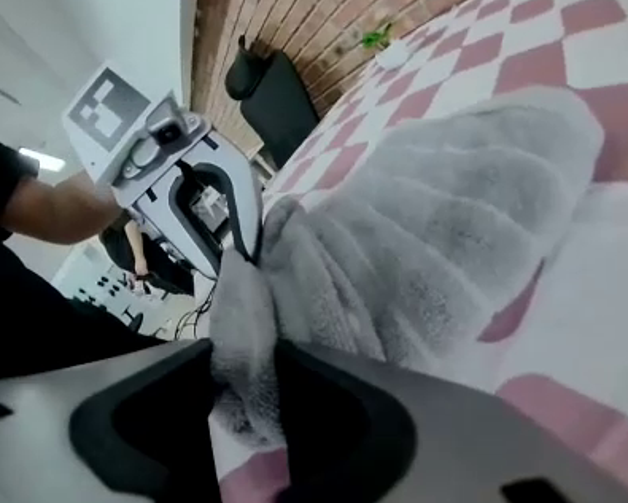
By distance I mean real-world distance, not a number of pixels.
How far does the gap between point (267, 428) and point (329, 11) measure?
0.895 metres

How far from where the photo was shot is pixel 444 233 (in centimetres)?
14.0

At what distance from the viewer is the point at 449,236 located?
0.465 feet

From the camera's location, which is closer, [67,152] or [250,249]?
[250,249]

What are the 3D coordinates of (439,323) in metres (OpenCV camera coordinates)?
(0.060, 0.034, 0.112)

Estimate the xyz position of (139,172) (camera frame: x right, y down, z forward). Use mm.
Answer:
(-135, -61, 149)

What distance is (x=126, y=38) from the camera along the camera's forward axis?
88.4 cm

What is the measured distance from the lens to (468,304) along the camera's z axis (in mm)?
107

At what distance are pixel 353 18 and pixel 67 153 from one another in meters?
4.564

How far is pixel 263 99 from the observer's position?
2.975 ft

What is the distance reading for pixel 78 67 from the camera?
4.688 feet

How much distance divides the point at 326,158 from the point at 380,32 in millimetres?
283

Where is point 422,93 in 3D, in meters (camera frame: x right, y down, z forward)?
(0.145, -0.190, 0.264)

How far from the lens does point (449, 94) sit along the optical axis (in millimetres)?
218

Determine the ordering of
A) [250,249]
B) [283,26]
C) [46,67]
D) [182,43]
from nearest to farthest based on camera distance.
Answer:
[250,249], [283,26], [182,43], [46,67]

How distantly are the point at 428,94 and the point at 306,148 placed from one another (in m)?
0.293

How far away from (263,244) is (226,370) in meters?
0.103

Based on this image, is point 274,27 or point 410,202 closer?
point 410,202

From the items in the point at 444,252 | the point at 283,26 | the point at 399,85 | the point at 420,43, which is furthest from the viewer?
the point at 283,26

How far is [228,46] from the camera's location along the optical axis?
2.809 feet

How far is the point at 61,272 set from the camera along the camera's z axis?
9.116 feet

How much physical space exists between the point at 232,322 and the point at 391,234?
4.26 inches

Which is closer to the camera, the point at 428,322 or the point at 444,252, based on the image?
the point at 428,322
